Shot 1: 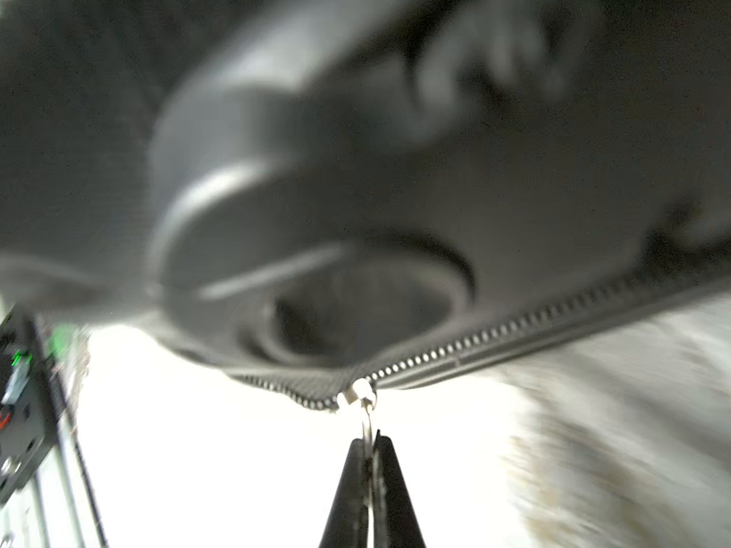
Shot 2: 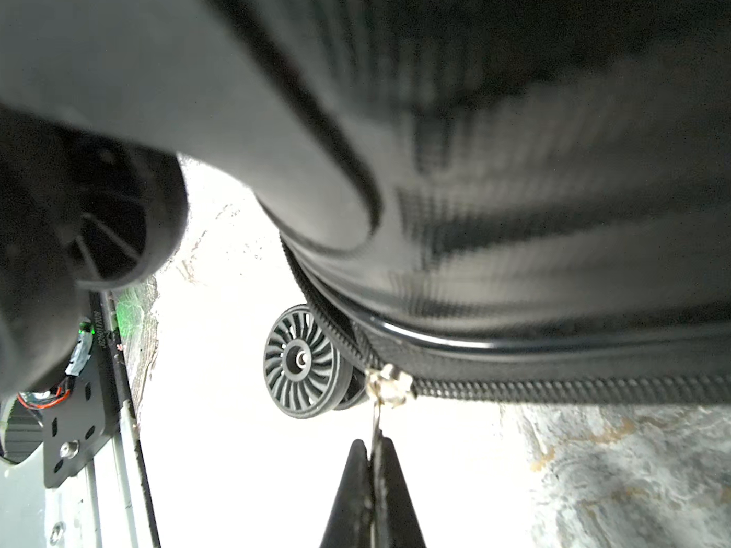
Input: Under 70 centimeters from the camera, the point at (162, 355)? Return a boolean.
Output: true
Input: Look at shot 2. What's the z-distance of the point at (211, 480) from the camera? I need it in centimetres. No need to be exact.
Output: 23 centimeters
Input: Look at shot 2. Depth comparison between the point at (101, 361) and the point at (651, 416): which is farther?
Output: the point at (101, 361)
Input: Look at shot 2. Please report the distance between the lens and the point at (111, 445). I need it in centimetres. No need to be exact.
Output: 28 centimeters
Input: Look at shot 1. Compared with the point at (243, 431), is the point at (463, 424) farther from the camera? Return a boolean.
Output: false
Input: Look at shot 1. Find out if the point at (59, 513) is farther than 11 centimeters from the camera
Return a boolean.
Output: true
